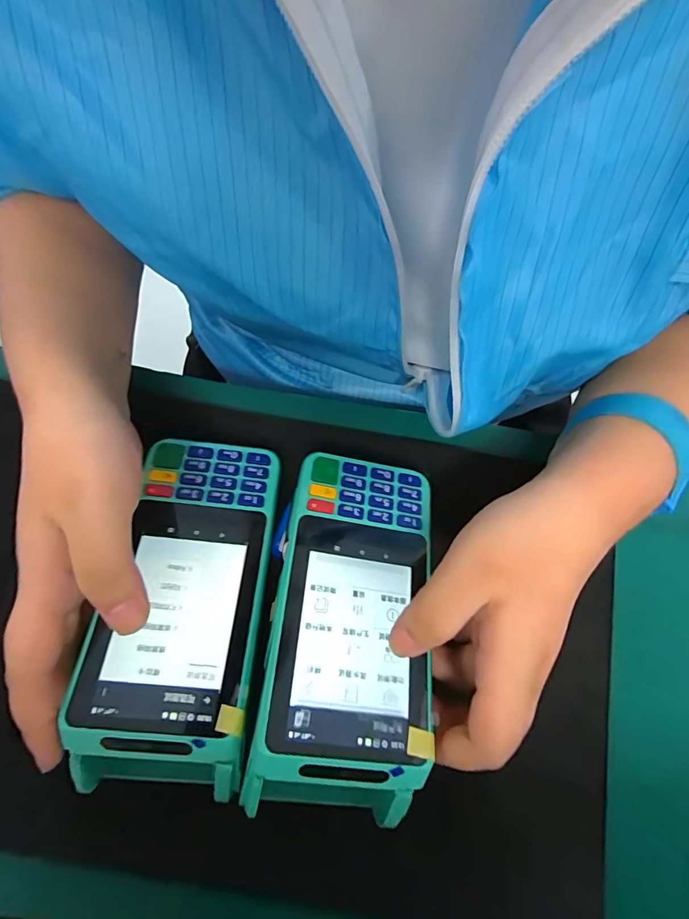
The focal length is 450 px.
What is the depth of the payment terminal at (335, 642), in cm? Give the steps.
Opposite edges: (375, 462), (328, 806)
Physical size ≈ 17.2 cm
Size in the image = sqrt((375 - 328)^2 + (806 - 462)^2) = 347 px
Distance from the camera = focal length * physical size / size in the image = 450 * 17.2 / 347 = 22.3 cm
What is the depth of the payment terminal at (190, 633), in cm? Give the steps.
Opposite edges: (186, 439), (140, 780)
Physical size ≈ 17.4 cm
Size in the image = sqrt((186 - 140)^2 + (780 - 439)^2) = 344 px
Distance from the camera = focal length * physical size / size in the image = 450 * 17.4 / 344 = 22.8 cm
